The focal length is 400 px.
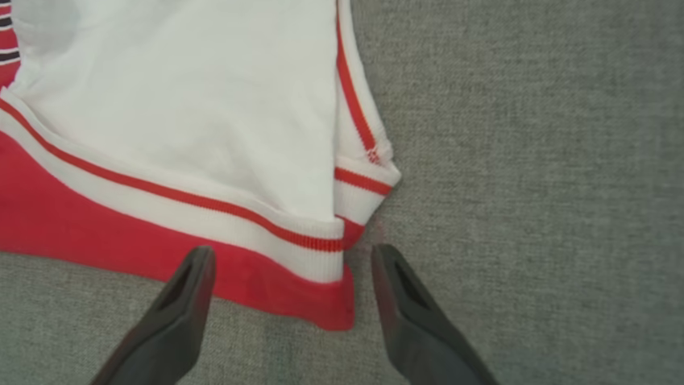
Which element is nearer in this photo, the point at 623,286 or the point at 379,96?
the point at 623,286

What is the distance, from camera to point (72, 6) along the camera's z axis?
149 millimetres

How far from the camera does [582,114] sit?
0.12 m

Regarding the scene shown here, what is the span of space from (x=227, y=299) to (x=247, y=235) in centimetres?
2.6

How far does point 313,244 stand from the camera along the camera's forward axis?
0.11m

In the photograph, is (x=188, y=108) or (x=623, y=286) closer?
(x=623, y=286)

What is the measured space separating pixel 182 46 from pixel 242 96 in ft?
0.11

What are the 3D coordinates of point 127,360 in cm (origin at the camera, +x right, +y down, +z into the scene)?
(-3.7, 2.9, 6.3)

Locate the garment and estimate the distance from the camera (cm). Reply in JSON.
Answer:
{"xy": [181, 56], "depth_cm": 14.3}

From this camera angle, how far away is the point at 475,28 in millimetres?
135

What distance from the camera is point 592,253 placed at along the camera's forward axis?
0.12 m

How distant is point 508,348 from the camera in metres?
0.12

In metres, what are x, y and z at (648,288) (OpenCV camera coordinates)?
(0.079, 0.025, 0.112)

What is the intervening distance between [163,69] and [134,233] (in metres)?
0.06

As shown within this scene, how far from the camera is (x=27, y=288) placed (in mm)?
148

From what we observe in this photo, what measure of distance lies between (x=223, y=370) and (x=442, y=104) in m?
0.11

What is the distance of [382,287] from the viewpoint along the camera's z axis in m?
0.09
